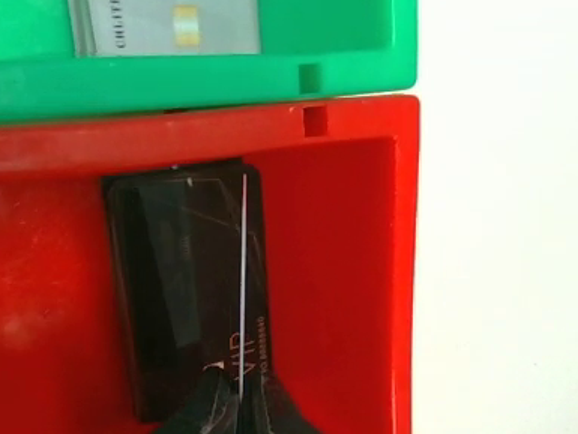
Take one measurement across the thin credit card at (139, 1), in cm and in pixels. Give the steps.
True size ≈ 5.7 cm
Edges: (71, 1), (257, 1)
Size in pixels = 257 − 71 = 186 px
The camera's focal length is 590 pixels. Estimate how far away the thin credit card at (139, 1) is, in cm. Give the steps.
Depth = focal length × true size ÷ size in pixels = 590 × 5.7 ÷ 186 = 18.1 cm
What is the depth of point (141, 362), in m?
0.206
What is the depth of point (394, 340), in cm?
17.1
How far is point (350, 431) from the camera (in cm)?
19.4
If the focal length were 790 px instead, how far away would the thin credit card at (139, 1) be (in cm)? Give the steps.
Depth = focal length × true size ÷ size in pixels = 790 × 5.7 ÷ 186 = 24.2 cm
